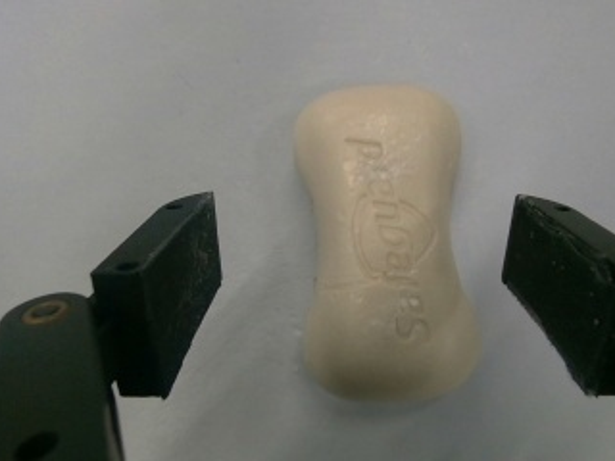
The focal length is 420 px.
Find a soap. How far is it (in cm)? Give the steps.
Location: (391, 346)
Edges: (379, 87), (394, 400)
Apparent size = √((394 - 379)² + (400 - 87)²) = 313 px
Real size ≈ 9.0 cm
Distance = focal length · real size / apparent size = 420 · 9.0 / 313 = 12.1 cm
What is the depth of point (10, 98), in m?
0.151
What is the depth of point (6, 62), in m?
0.152
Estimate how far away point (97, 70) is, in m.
0.151
